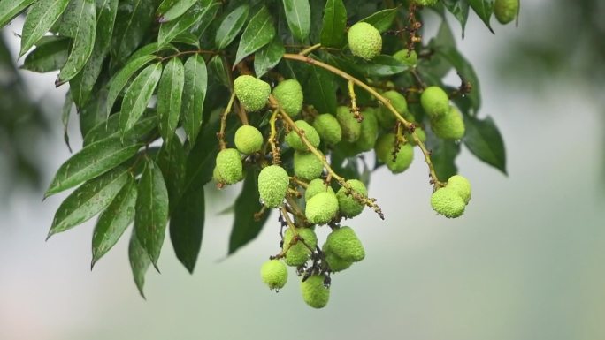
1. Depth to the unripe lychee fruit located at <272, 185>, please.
100.0 cm
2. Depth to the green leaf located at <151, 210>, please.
110.1 cm
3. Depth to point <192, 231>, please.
120.2 cm
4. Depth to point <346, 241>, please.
104.2 cm
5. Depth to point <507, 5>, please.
117.2 cm
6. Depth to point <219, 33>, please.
107.9 cm
